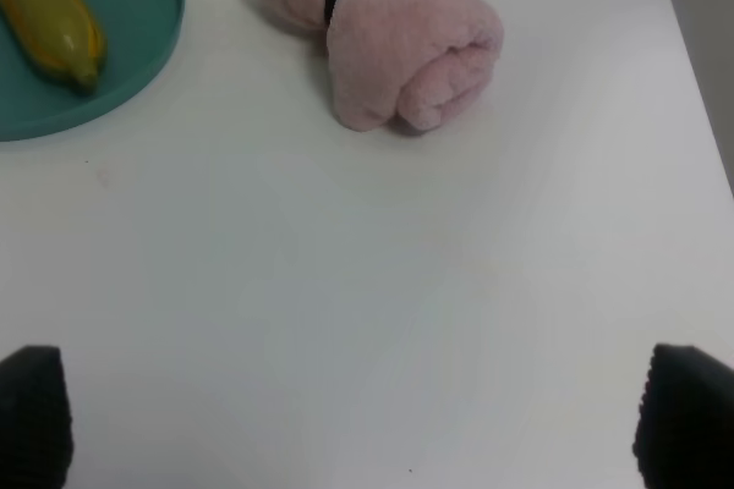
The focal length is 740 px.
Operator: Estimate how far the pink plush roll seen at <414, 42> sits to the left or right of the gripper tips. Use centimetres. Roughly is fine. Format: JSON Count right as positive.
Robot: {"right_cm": 5}
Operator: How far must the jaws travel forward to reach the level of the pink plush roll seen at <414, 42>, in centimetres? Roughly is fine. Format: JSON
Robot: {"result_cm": 33}
